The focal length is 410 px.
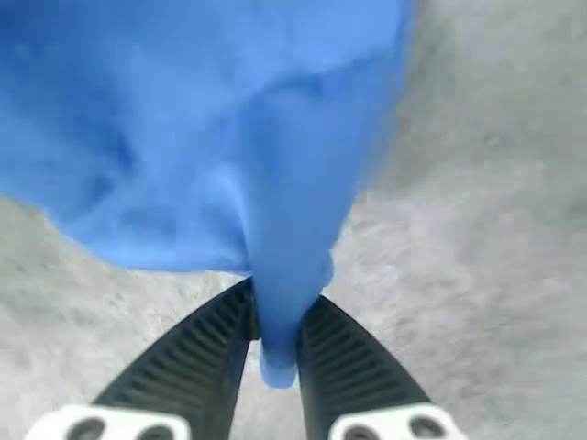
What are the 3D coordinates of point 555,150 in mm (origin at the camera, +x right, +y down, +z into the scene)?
(104, -29, 171)

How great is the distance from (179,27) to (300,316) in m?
0.104

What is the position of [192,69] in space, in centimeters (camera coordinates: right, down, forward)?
(-3.9, -5.4, 14.7)

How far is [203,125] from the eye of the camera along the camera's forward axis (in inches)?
6.13

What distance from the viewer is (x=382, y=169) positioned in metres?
0.177

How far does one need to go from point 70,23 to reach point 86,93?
0.077 feet

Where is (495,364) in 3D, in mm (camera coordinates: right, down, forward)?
(105, 78, 226)

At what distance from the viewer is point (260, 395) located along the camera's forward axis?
9.41 inches

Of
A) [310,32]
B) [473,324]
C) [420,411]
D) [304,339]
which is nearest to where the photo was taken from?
[420,411]

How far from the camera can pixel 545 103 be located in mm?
162

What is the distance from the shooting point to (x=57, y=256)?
20.1 centimetres

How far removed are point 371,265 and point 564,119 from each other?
0.328ft

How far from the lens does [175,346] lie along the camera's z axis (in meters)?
0.097

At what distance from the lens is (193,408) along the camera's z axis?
0.081 metres

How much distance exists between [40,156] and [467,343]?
218 mm

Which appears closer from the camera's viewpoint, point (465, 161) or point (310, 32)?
point (310, 32)

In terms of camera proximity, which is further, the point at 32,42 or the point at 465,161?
the point at 465,161

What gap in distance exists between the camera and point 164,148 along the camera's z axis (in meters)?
0.161

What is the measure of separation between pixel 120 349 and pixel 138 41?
0.531 feet

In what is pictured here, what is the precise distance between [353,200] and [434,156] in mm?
38

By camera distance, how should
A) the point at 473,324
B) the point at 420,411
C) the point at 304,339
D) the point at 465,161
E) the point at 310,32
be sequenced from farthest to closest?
the point at 473,324
the point at 465,161
the point at 310,32
the point at 304,339
the point at 420,411

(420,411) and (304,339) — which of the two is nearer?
(420,411)

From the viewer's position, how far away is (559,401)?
0.781 ft
